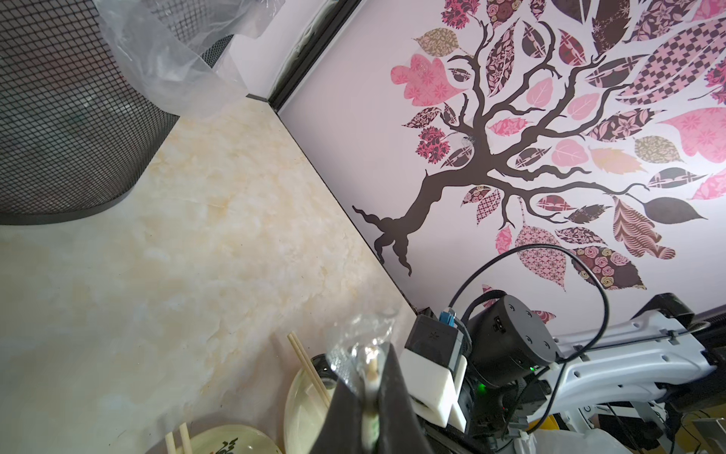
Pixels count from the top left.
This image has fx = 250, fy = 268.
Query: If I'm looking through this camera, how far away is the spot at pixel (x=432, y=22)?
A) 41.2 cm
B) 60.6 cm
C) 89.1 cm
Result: B
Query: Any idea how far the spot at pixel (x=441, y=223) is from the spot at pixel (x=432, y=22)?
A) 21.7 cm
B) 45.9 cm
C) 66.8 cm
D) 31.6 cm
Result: B
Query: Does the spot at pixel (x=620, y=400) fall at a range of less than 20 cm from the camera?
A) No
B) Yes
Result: A
